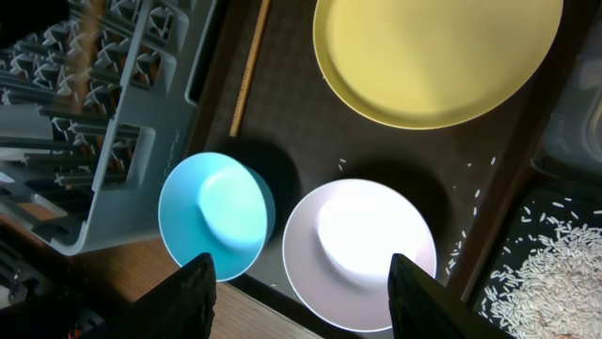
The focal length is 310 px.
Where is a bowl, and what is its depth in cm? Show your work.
Pixel: (354, 224)
Edge pixels: (308, 306), (403, 197)
Size in pixels = sqrt((403 - 308)^2 + (306 - 197)^2) = 145 px
Actual size ≈ 12.1 cm
Depth = focal length * actual size / size in pixels = 310 * 12.1 / 145 = 25.9 cm
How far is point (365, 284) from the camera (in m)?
0.268
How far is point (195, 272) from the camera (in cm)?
7.9
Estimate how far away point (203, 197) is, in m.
0.335
